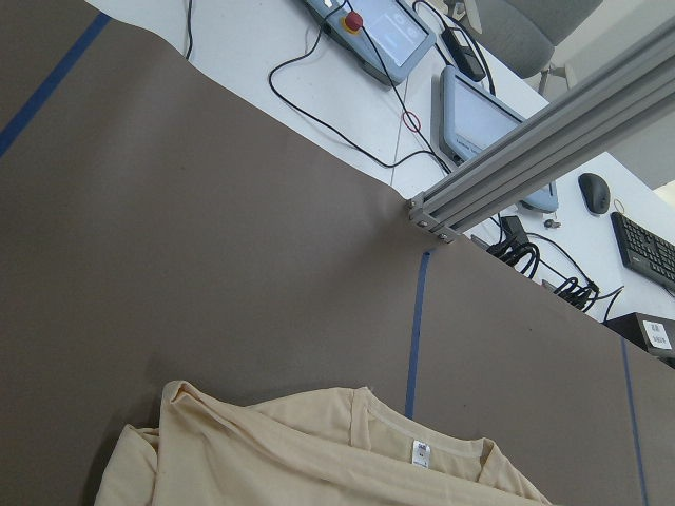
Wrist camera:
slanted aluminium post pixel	x=548, y=128
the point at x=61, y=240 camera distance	35.2 centimeters
